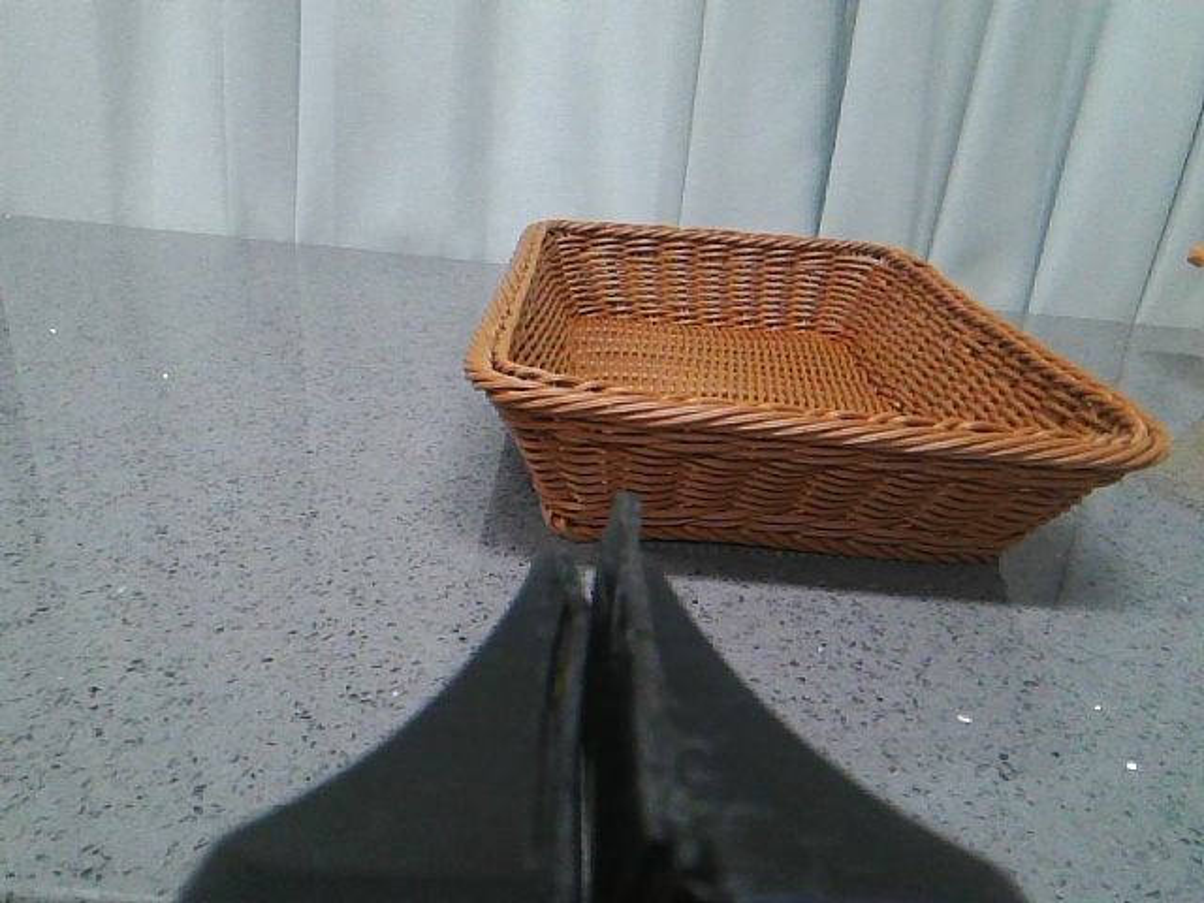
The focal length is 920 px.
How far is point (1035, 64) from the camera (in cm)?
72.9
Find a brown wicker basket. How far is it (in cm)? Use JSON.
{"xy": [783, 437], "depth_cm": 29.0}
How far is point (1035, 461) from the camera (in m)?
0.294
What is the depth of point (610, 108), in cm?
73.6
